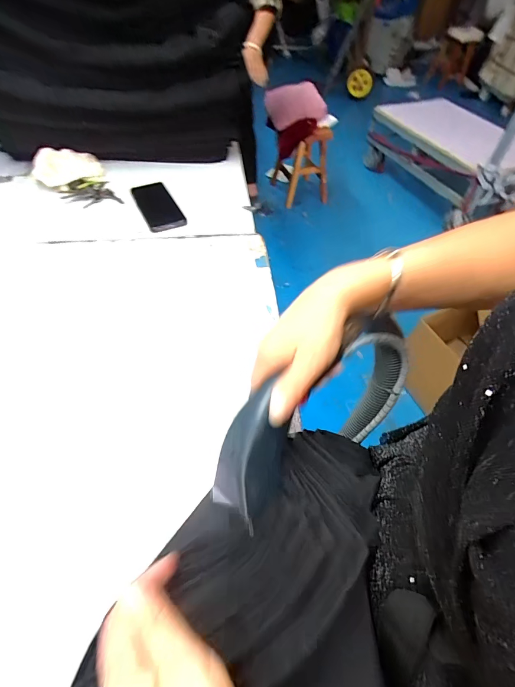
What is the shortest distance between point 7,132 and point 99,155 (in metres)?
0.184

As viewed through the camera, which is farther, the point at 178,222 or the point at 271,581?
the point at 178,222

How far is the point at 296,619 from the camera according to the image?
0.766 ft

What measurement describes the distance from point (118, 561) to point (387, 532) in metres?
0.470

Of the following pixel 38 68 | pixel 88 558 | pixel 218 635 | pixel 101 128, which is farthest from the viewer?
pixel 101 128

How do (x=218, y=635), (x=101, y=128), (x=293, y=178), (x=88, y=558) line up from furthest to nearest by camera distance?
(x=293, y=178) > (x=101, y=128) > (x=88, y=558) > (x=218, y=635)

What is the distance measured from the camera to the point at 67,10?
0.667 meters

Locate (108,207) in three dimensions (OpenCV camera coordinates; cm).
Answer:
(-31.4, -28.6, 70.5)

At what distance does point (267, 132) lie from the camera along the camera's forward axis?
2.230m

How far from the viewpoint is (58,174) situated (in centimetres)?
75.8

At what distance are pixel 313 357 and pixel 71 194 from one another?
68.8 centimetres

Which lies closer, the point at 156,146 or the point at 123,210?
the point at 123,210

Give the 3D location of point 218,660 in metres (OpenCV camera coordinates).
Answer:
(-0.023, 0.186, 0.197)

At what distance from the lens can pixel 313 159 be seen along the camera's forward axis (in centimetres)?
226.9

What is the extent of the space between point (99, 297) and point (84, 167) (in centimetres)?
35.6

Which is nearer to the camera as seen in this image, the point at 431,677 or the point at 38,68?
the point at 431,677

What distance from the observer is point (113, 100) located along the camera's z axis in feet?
2.204

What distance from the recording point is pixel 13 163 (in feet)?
2.739

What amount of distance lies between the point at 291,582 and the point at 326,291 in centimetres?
23.4

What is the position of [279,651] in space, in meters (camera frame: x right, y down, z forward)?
(0.015, 0.211, 0.230)

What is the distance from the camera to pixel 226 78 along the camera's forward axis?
0.749 meters

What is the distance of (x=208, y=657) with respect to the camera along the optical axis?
0.196 meters

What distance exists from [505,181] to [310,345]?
245.1cm
